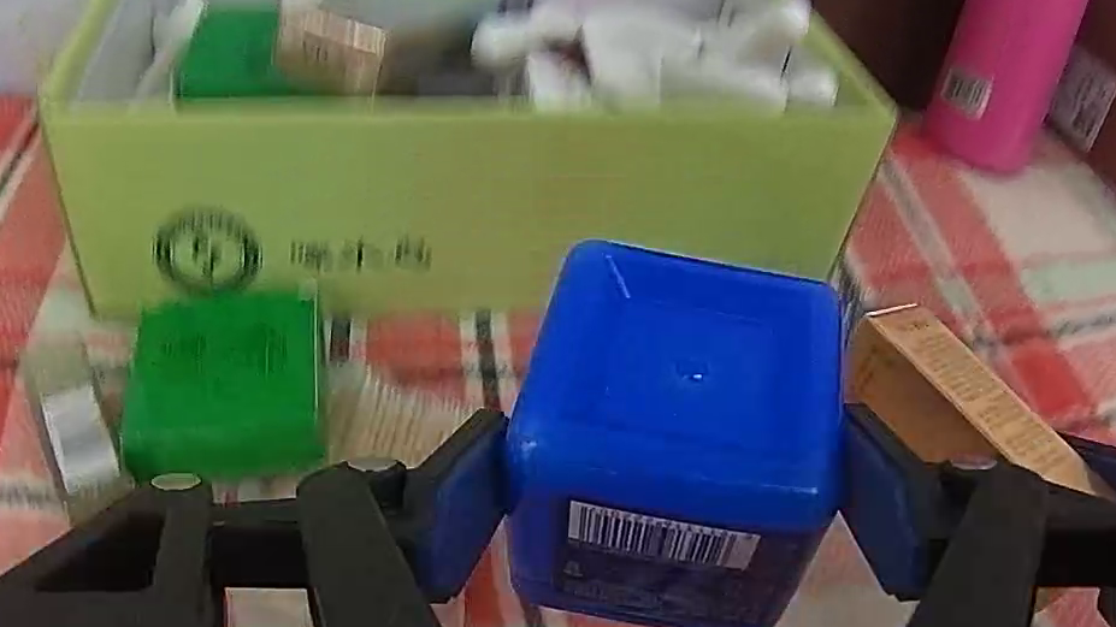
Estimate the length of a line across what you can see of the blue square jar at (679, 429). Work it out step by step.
Real span ≈ 6.3 cm
Edge pixels: (643, 626), (711, 262)
Span in the image = √((711 − 643)² + (626 − 262)²) = 370 px
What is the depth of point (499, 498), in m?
0.13
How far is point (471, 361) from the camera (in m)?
0.29
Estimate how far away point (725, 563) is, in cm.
12.6
